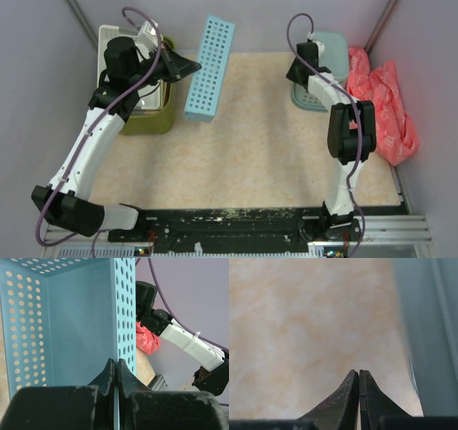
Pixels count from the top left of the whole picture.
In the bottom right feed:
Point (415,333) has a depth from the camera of 227mm.
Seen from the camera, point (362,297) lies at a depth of 248mm.
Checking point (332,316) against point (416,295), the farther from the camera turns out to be point (332,316).
